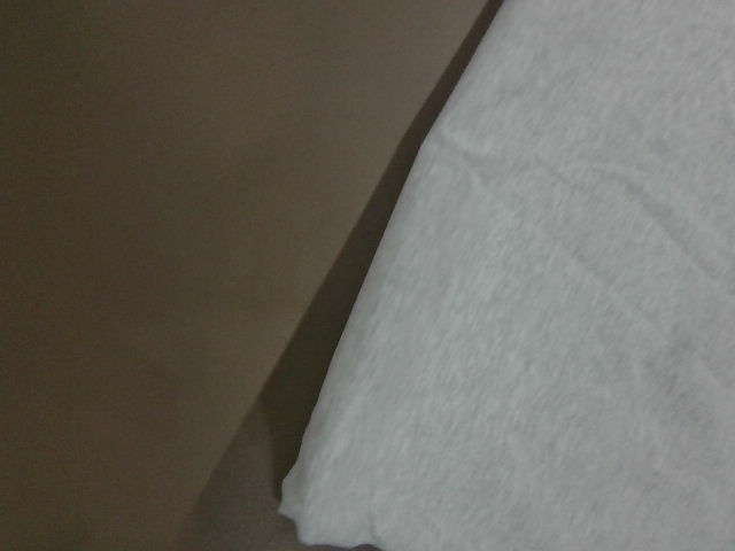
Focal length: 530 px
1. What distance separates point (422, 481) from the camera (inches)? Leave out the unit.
8.8
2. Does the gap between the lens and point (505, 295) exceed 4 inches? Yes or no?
yes
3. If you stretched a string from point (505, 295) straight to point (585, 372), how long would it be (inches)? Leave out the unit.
2.3
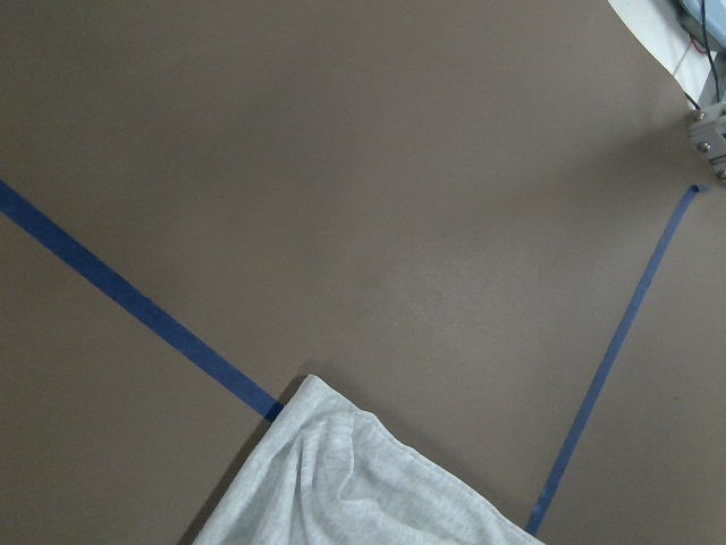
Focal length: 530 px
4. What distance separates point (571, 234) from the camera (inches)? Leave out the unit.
14.3
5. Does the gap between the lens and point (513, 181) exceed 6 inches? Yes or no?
yes
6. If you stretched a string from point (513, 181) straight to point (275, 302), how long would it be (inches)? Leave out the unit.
7.1
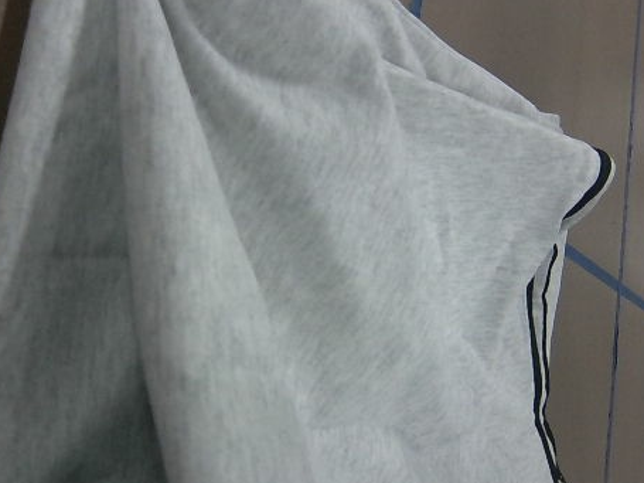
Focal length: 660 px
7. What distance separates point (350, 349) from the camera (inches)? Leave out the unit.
9.5
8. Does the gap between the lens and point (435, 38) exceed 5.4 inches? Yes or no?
yes
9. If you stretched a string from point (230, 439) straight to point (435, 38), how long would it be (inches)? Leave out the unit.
7.8
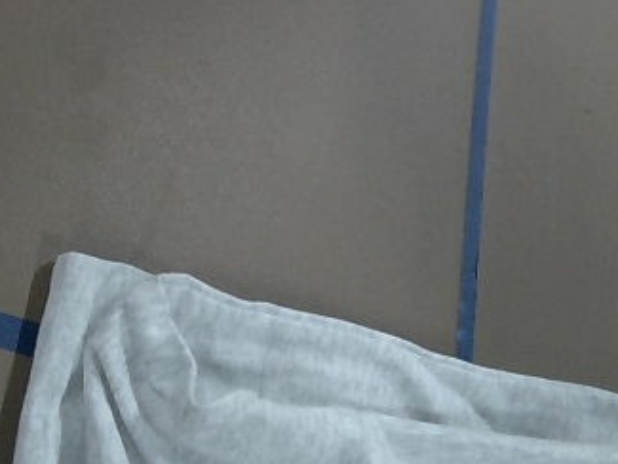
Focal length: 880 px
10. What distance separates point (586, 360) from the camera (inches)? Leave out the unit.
15.8
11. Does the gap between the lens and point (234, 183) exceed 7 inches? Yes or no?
yes
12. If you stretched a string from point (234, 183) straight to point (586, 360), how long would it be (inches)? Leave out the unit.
7.6
